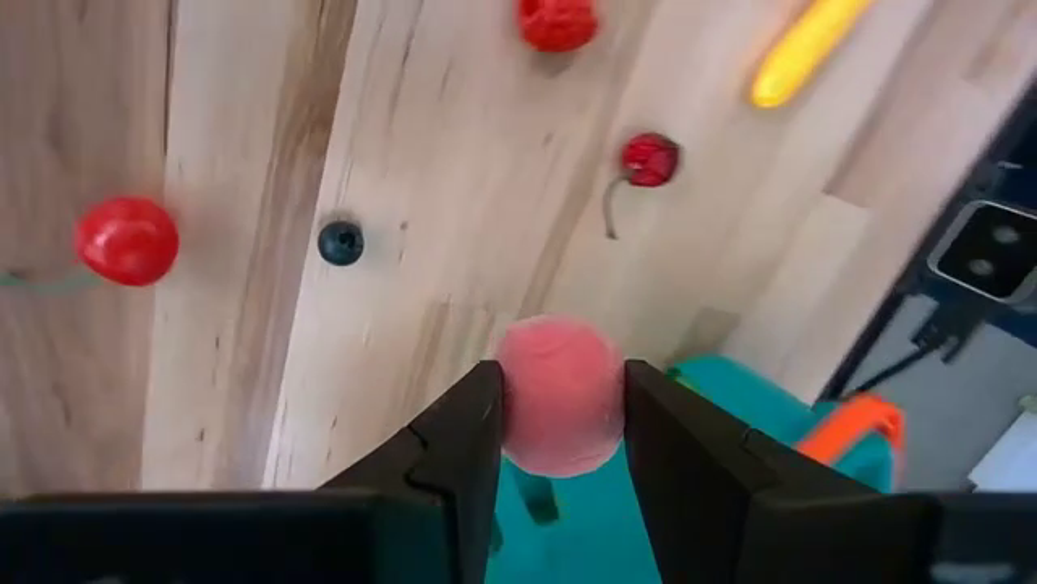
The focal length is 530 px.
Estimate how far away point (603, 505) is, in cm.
22.8
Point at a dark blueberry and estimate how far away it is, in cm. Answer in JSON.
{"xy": [342, 244], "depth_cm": 17.6}
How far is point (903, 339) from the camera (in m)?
0.32
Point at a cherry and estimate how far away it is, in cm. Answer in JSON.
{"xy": [648, 156], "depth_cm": 19.5}
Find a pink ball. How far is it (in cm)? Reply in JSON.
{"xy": [559, 399], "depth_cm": 10.0}
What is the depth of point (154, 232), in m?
0.15
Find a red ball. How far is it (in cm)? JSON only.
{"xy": [128, 237], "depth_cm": 14.6}
